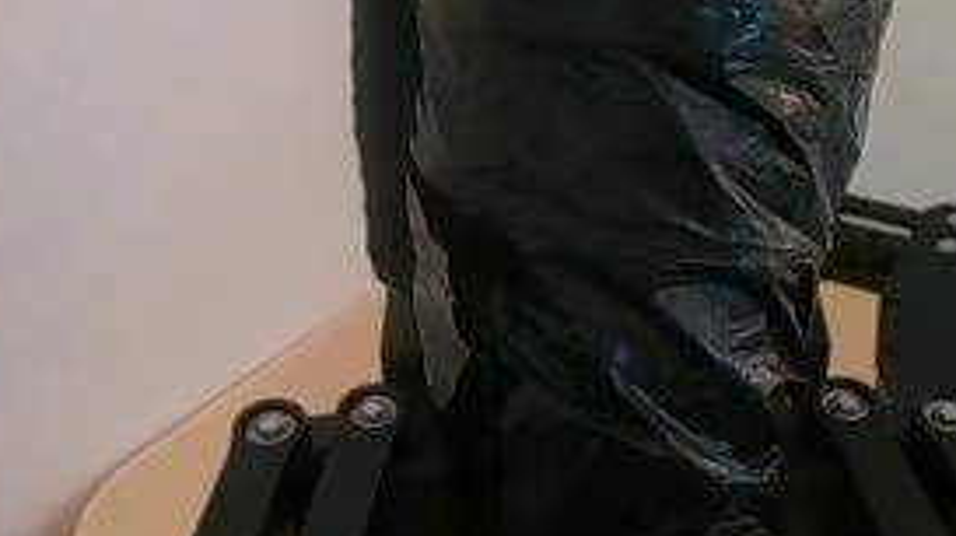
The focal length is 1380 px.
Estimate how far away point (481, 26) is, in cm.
13.6
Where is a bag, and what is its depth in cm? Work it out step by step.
Pixel: (653, 96)
Endpoints: (417, 127), (862, 143)
Apparent size = sqrt((862 - 417)**2 + (143 - 127)**2) = 445 px
True size ~ 4.6 cm
Depth = focal length * true size / apparent size = 1380 * 4.6 / 445 = 14.3 cm
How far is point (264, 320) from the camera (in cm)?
40.2
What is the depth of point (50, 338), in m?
0.309
